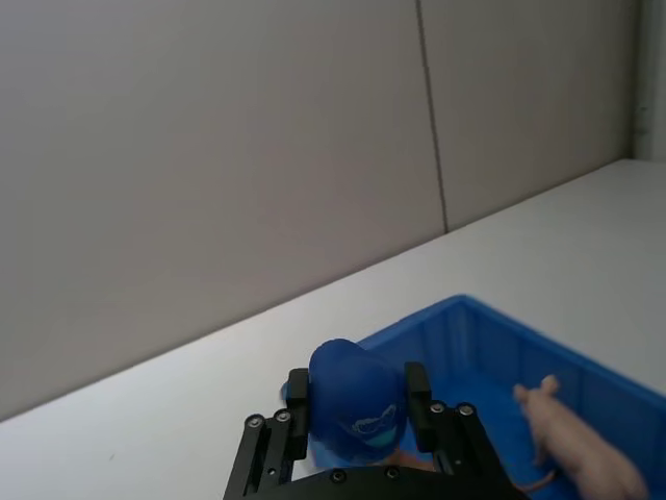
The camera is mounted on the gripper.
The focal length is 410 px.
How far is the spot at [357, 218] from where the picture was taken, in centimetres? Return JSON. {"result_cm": 55.9}
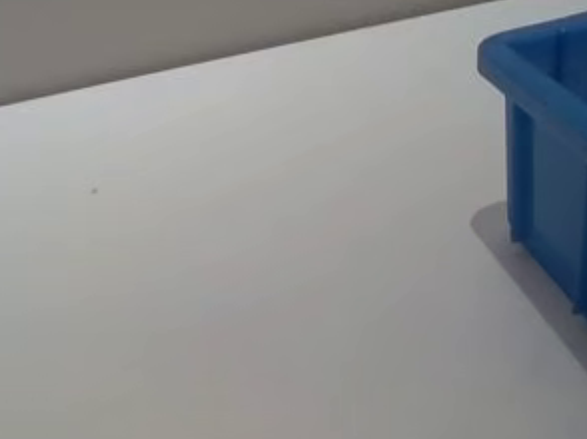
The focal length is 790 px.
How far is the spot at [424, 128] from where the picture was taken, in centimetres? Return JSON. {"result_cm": 36.1}
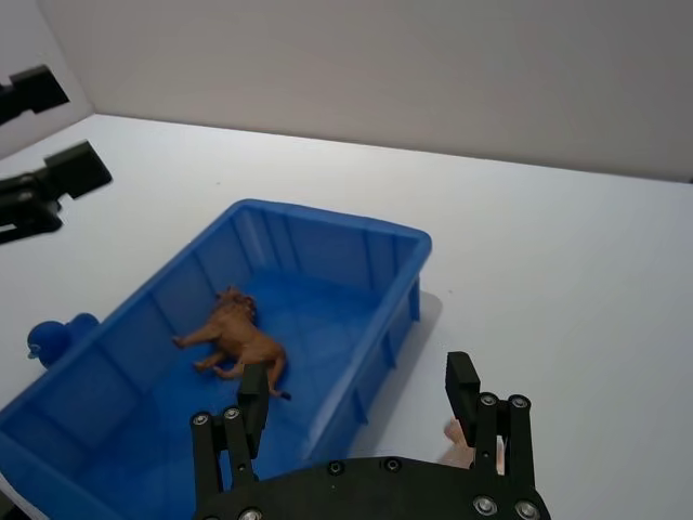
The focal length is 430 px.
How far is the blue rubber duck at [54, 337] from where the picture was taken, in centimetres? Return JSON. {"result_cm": 32.7}
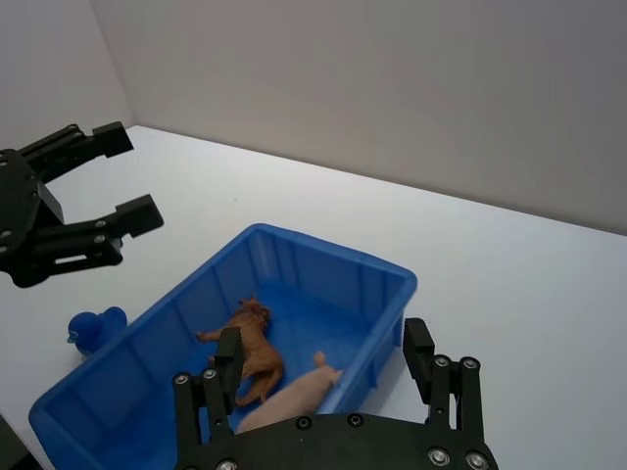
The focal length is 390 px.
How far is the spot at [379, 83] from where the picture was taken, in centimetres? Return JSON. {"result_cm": 48.8}
